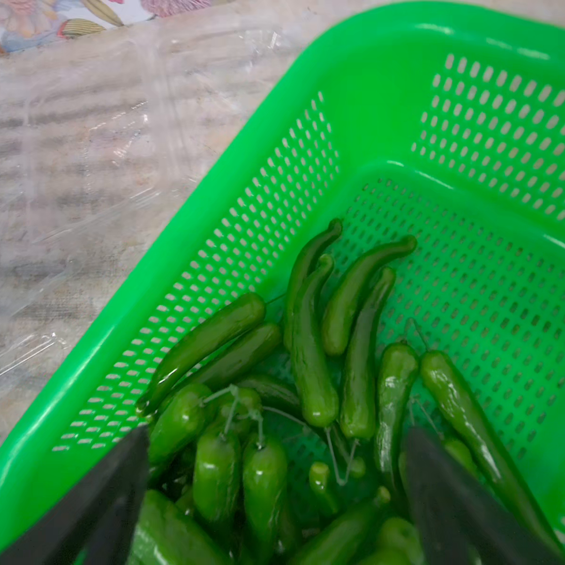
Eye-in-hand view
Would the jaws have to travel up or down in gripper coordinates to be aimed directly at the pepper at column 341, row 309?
down

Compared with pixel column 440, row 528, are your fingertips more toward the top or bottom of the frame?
top

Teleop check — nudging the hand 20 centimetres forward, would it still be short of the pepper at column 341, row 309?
no

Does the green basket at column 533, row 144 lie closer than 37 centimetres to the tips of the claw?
yes

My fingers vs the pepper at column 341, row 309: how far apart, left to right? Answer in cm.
right 4.0 centimetres

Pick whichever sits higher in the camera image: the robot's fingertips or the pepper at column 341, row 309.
the pepper at column 341, row 309

